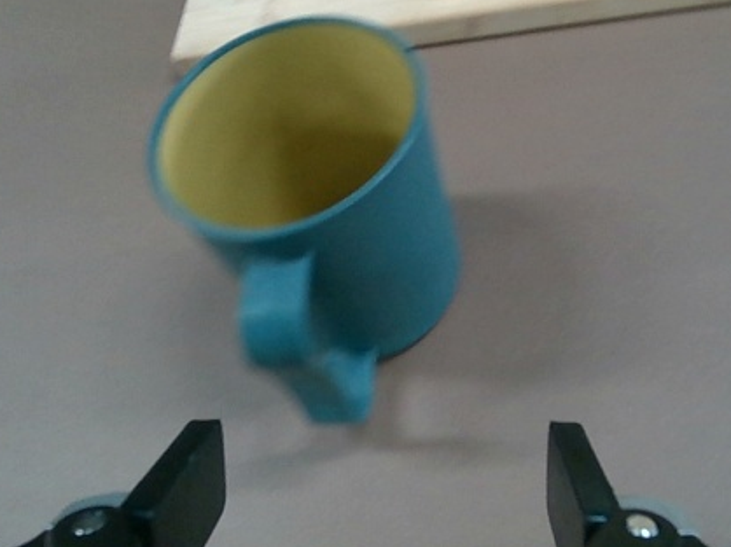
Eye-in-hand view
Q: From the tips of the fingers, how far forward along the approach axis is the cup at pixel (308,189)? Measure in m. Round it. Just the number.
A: 0.12
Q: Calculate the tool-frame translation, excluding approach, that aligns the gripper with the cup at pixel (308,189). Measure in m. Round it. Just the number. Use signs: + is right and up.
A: (-0.04, 0.06)
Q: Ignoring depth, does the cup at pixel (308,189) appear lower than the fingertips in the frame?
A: no
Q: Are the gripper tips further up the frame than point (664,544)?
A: yes
